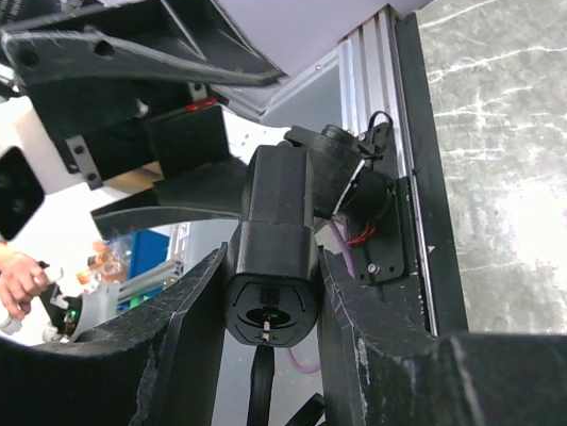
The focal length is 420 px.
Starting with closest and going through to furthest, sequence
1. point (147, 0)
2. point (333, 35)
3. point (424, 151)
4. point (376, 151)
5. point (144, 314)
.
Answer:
point (144, 314) → point (147, 0) → point (424, 151) → point (376, 151) → point (333, 35)

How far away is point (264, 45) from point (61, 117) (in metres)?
0.51

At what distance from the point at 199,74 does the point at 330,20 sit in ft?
1.67

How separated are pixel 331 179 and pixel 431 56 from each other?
243 millimetres

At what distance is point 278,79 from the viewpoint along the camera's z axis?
0.18 meters

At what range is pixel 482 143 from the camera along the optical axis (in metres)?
0.42

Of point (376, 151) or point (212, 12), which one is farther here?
point (376, 151)

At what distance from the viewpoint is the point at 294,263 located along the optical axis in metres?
0.10

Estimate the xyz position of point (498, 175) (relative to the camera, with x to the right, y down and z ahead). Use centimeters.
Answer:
(20.8, -3.7, 40.0)

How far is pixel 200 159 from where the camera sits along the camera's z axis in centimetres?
27.3

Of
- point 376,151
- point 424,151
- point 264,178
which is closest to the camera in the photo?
point 264,178

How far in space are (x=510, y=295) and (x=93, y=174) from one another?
34.4 cm

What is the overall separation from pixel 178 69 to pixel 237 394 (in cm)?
51.1

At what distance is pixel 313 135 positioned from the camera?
15.78 inches

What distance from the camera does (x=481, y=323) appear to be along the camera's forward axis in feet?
1.22

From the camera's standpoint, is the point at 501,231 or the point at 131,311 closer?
the point at 131,311

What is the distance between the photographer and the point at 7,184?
221mm

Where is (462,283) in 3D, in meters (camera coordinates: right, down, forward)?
(0.170, 0.067, 0.396)

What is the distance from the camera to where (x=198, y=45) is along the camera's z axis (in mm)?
195

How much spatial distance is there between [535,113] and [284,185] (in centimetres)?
37.0

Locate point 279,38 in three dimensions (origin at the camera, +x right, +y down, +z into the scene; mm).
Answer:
(-7, -276, 658)

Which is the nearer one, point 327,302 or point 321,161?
point 327,302

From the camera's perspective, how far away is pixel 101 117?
0.746 ft
